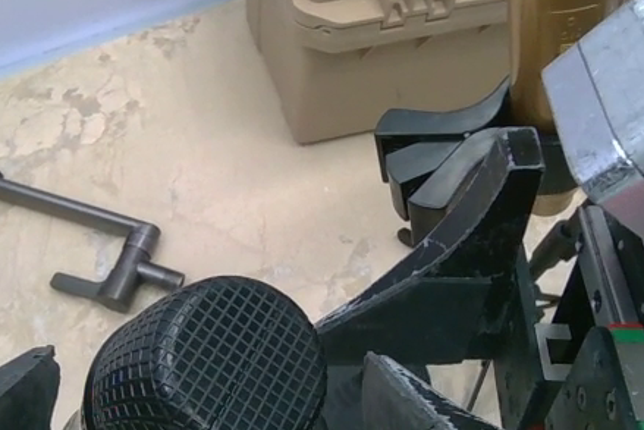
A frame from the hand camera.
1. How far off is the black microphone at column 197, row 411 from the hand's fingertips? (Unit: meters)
~0.028 m
